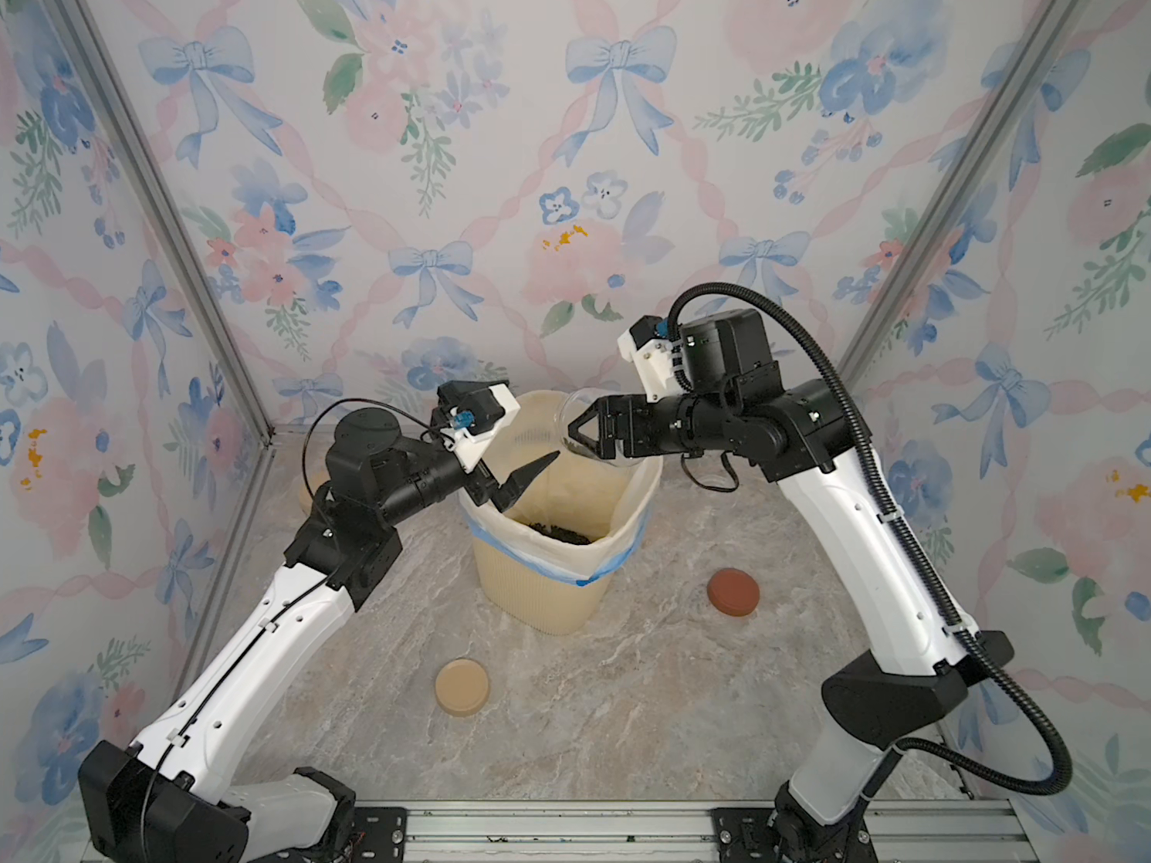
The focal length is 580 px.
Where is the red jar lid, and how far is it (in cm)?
(736, 593), 97.6 cm
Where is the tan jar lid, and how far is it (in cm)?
(463, 688), 86.7 cm
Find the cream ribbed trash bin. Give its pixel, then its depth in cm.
(549, 608), 96.8 cm
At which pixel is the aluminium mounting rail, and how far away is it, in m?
(711, 858), 0.760 m
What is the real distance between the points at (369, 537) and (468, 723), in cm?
44.9
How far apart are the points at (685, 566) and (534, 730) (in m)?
0.40
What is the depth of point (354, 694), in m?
0.88
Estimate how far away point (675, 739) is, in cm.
84.3
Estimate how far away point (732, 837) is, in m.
0.76
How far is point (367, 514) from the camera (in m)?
0.52
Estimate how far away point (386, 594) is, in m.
0.99
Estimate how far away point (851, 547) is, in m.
0.46
